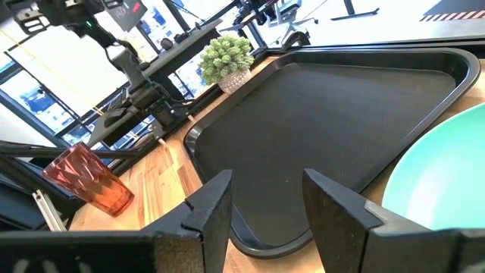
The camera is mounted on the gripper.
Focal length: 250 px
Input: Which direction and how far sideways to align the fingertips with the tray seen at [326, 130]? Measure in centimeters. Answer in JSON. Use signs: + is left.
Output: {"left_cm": -10.4}
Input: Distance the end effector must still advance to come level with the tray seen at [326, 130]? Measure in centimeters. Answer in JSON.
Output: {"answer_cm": 24.3}
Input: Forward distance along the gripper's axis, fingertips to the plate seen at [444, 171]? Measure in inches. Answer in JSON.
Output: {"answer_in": 3.6}
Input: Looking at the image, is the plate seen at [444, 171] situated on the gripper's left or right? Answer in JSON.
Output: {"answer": "right"}
